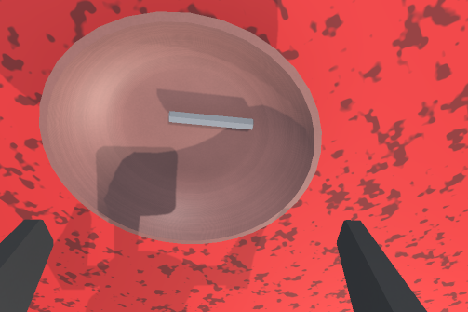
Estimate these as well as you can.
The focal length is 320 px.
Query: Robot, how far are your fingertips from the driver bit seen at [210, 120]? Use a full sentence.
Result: The driver bit seen at [210, 120] sits 0.057 meters from the gripper's fingertips.
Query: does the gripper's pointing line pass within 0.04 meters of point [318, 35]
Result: Nope.
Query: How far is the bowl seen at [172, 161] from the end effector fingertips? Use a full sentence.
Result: The gap between the jaw tips and the bowl seen at [172, 161] is about 0.066 meters.
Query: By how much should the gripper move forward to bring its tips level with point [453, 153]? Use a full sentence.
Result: The axial distance from the jaws to point [453, 153] is 0.066 meters.
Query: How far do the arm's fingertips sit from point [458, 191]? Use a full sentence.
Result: The separation between the fingertips and point [458, 191] measures 0.169 meters.
